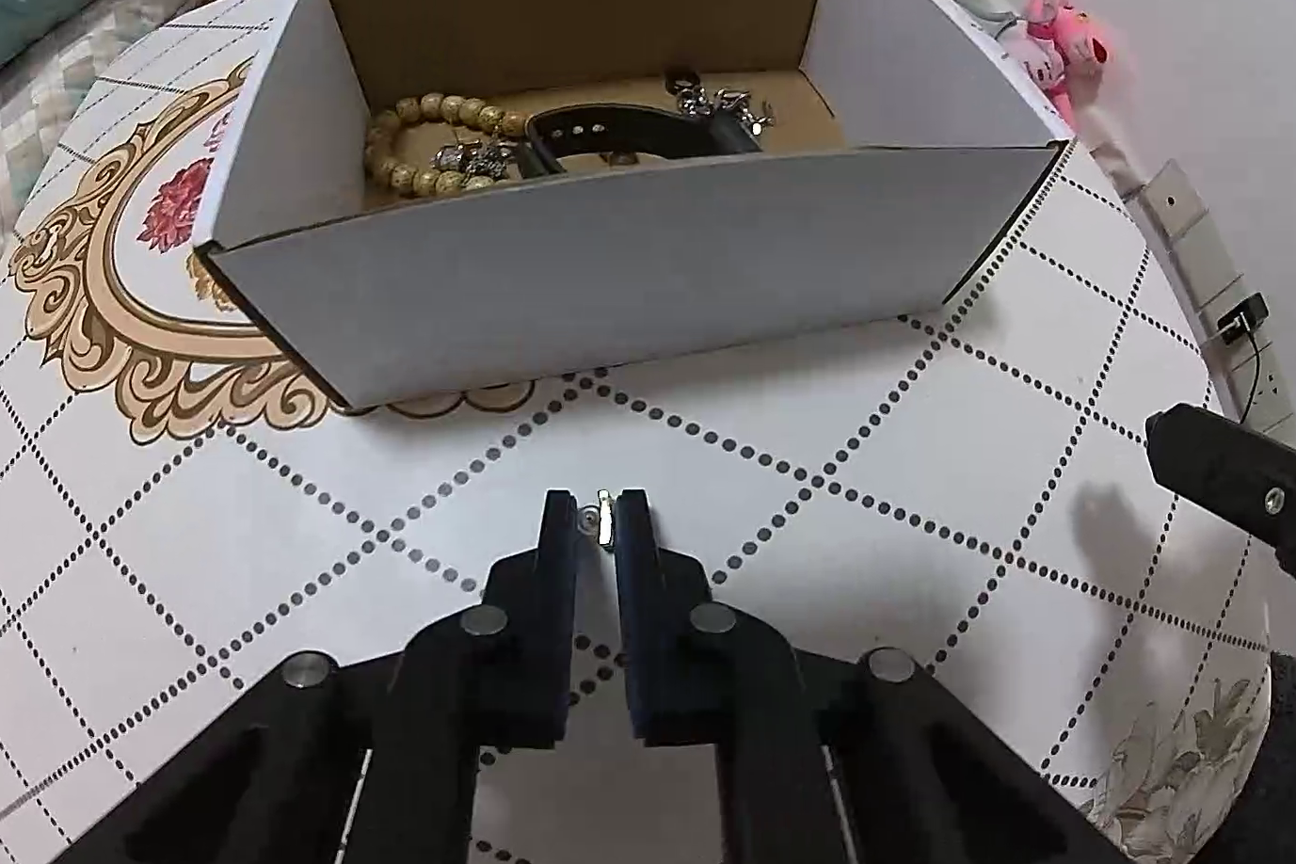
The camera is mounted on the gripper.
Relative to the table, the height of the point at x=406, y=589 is 0.0 inches.
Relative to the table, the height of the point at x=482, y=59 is 0.8 inches.
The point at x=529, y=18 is 1.3 inches above the table.
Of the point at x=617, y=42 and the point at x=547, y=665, the point at x=617, y=42 is lower.
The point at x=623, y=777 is 0.0 inches above the table.
